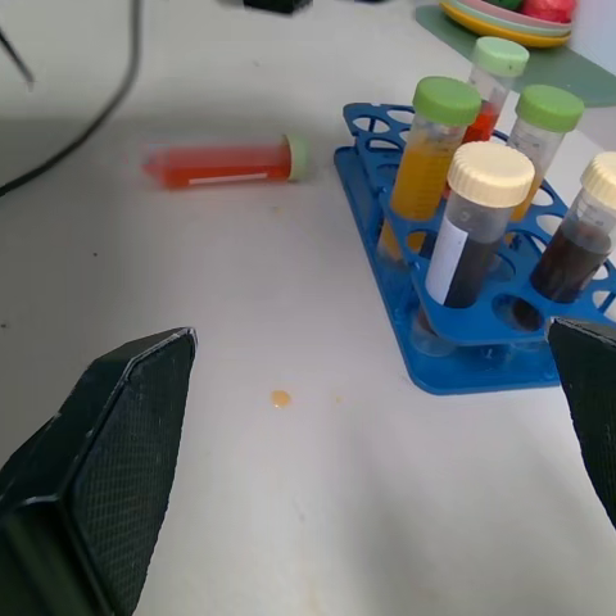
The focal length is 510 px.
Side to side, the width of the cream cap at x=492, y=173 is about 32 millimeters.
